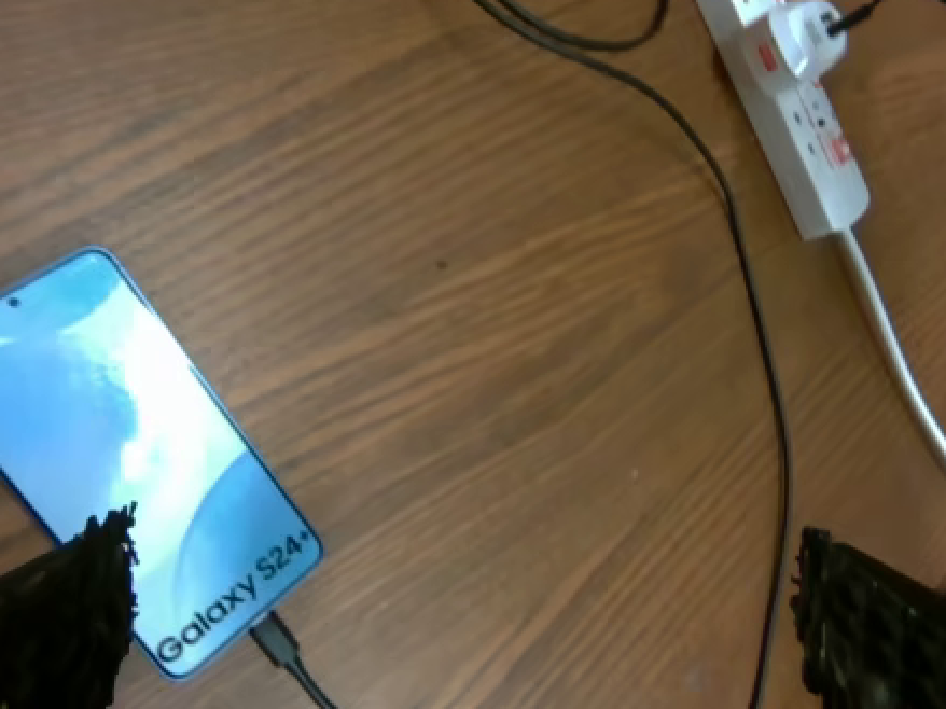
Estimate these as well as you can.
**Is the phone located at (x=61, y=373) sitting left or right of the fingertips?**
Left

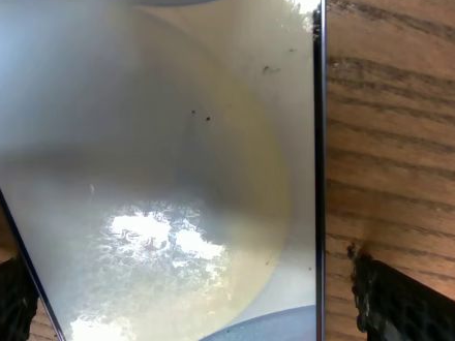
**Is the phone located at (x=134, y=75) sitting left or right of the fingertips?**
Left

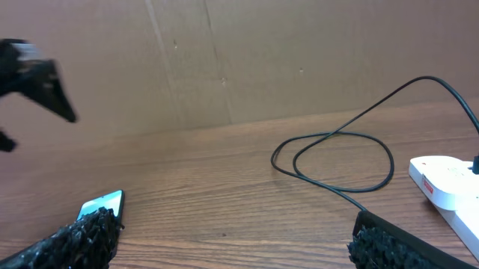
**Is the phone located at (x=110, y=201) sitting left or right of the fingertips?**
Left

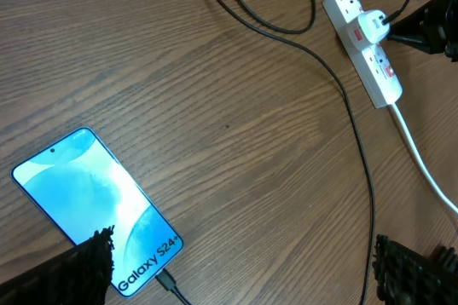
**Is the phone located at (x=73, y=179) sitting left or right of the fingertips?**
Left

